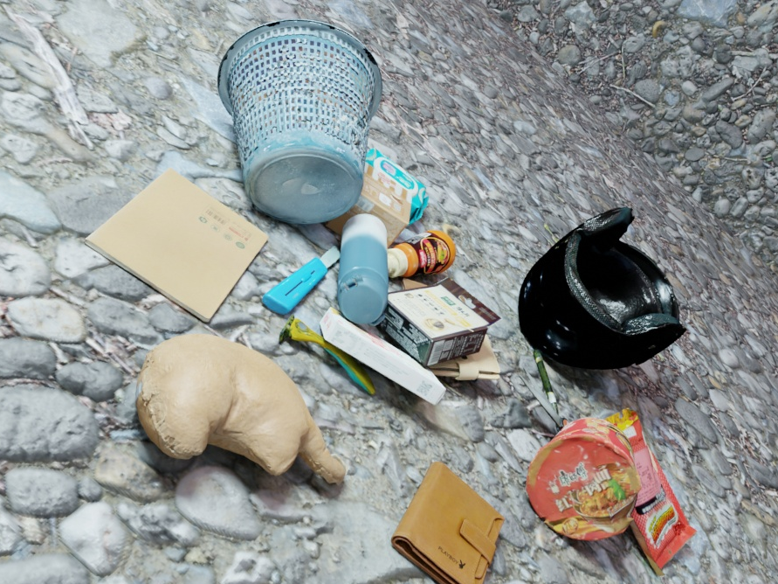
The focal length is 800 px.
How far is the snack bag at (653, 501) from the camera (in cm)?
110.5
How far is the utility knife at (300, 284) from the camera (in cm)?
101.0
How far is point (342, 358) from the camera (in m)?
0.91
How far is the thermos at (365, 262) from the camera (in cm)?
102.6
